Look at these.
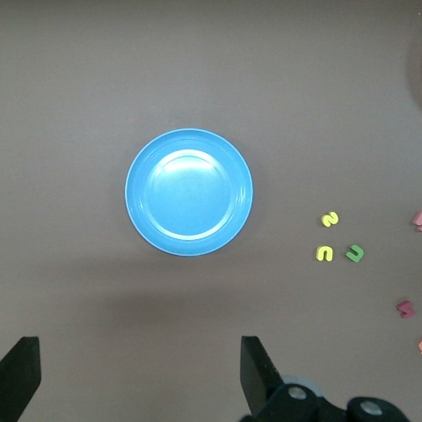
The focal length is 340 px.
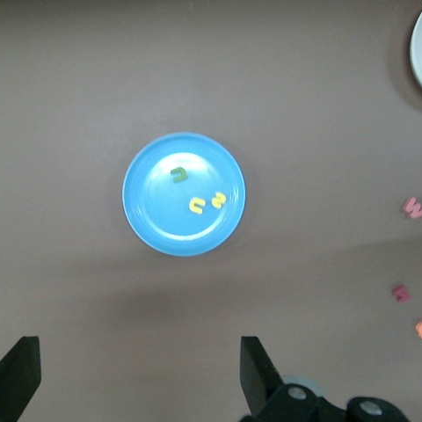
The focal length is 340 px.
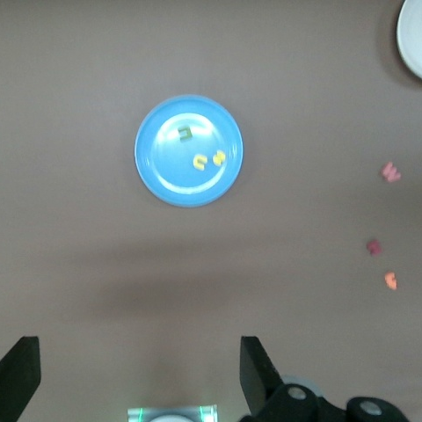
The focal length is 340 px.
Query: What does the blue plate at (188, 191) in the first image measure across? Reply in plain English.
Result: 19.7 cm or so.
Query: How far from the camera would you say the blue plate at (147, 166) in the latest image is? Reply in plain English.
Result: 63.4 cm or so.
